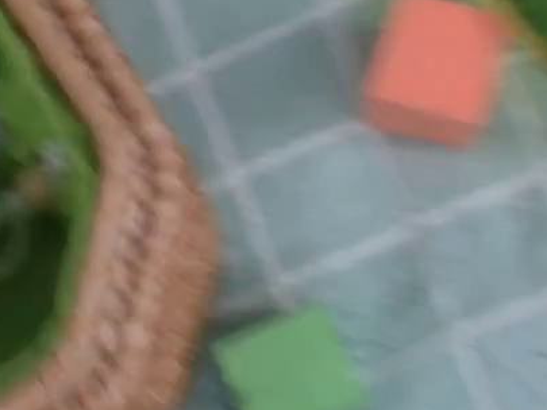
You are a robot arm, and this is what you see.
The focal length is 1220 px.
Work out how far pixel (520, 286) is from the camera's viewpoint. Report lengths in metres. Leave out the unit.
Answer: 0.422
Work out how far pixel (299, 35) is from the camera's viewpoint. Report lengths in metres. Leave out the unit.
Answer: 0.439
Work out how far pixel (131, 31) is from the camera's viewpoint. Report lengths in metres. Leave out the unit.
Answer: 0.439
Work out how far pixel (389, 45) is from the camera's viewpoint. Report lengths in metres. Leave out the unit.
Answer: 0.399
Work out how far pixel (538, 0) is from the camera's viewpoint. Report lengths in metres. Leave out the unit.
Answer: 0.400
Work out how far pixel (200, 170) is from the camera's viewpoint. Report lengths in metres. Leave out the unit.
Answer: 0.430
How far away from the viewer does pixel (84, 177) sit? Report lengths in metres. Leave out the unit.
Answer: 0.305
